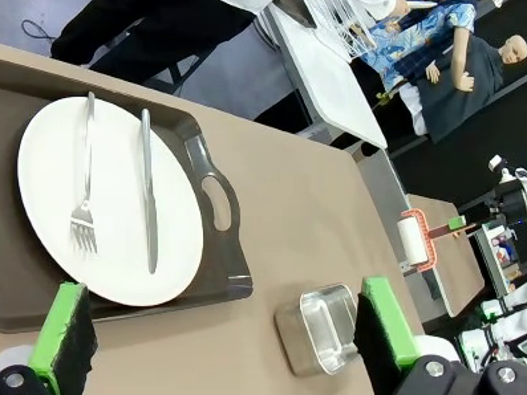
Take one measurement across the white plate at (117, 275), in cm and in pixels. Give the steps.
True size ~ 25.3 cm
Edge pixels: (44, 108), (175, 296)
Apparent size = sqrt((175 - 44)**2 + (296 - 108)**2) = 229 px
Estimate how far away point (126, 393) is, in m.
0.432
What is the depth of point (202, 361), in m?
0.530
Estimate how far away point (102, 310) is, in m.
0.458
